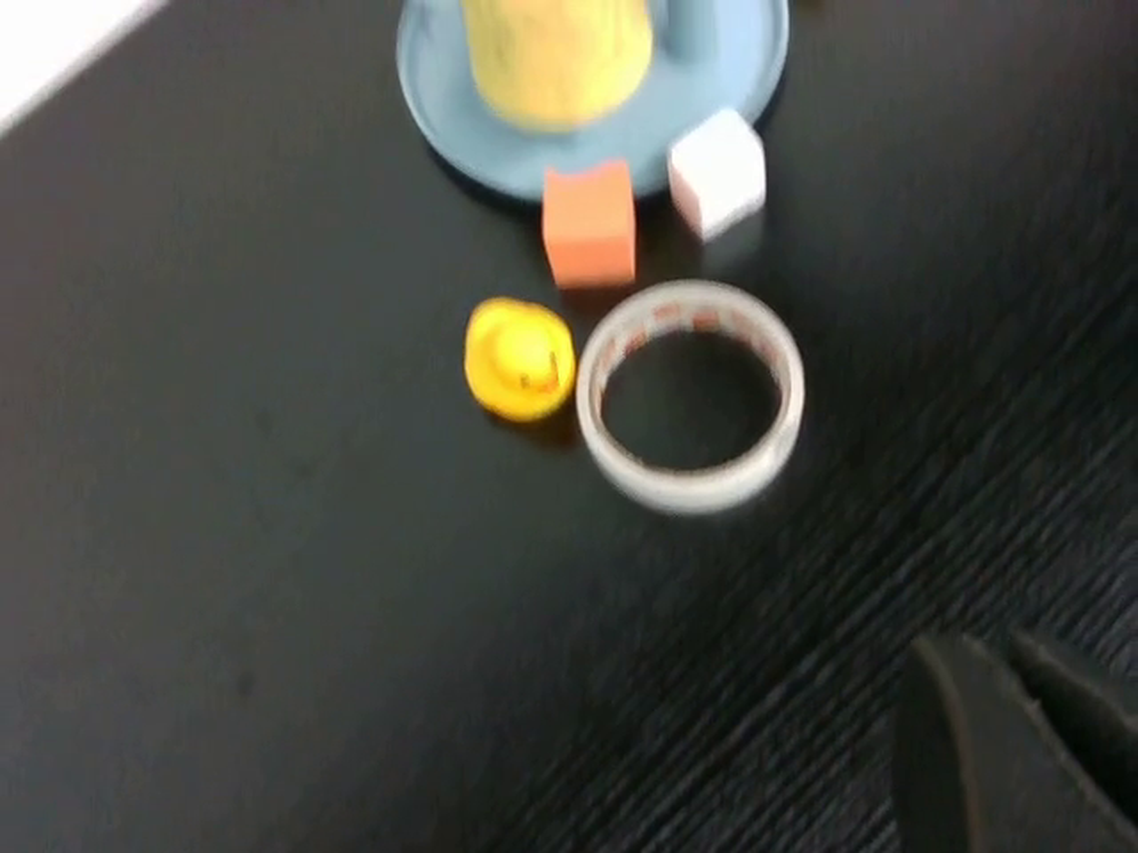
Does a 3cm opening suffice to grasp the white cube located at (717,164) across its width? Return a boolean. false
